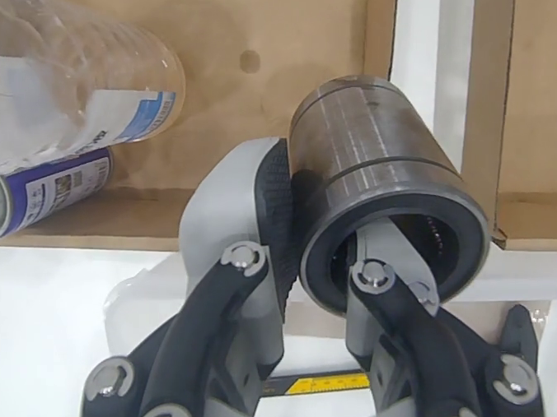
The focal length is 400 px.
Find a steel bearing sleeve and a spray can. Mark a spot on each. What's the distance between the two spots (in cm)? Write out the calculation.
Steel bearing sleeve: pixel (379, 182), depth ≈ 11.2 cm
Spray can: pixel (13, 197), depth ≈ 16.6 cm
Offset in the image plane ≈ 14.8 cm
Depth offset = 16.6 − 11.2 = 5.4 cm
Distance = √(offset in the image plane² + depth offset²) = √(14.8² + 5.4²) = 15.8 cm
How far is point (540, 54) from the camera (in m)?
0.241
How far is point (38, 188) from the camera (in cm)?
18.0
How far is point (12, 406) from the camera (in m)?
0.298
